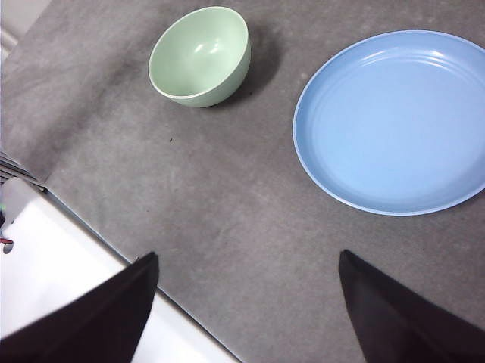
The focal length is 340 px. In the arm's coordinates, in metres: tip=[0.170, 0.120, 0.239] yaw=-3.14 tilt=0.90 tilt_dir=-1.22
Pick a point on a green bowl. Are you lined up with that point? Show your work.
Green bowl: at (201, 55)
Going straight down, the gripper lands at: (344, 315)
Offset right in the image: about -0.149 m
Offset up in the image: about 0.337 m
Image right, in the arm's axes = (cos(yaw), sin(yaw)) = (cos(-3.14), sin(-3.14)) = (-1.000, -0.002)
Image up, in the arm's axes = (-sin(yaw), cos(yaw)) = (0.002, -1.000)
Move = offset right * image right + offset up * image up = -0.149 * (-1.000, -0.002) + 0.337 * (0.002, -1.000) = (0.150, -0.337) m
New position = tip + move = (0.170, 0.120) + (0.150, -0.337) = (0.320, -0.217) m
Length of the move = sqrt(0.150^2 + (-0.337)^2) = 0.369 m
Lined up (within 0.02 m)? 0.369 >= 0.02, so no
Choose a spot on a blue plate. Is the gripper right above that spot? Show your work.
Blue plate: at (394, 122)
Going straight down, the gripper lands at: (344, 315)
Offset right in the image: about 0.073 m
Offset up in the image: about 0.183 m
Image right, in the arm's axes = (cos(yaw), sin(yaw)) = (cos(-3.14), sin(-3.14)) = (-1.000, -0.002)
Image up, in the arm's axes = (-sin(yaw), cos(yaw)) = (0.002, -1.000)
Move = offset right * image right + offset up * image up = 0.073 * (-1.000, -0.002) + 0.183 * (0.002, -1.000) = (-0.073, -0.183) m
New position = tip + move = (0.170, 0.120) + (-0.073, -0.183) = (0.097, -0.063) m
Length of the move = sqrt((-0.073)^2 + (-0.183)^2) = 0.197 m
Lined up (within 0.02 m)? 0.197 >= 0.02, so no
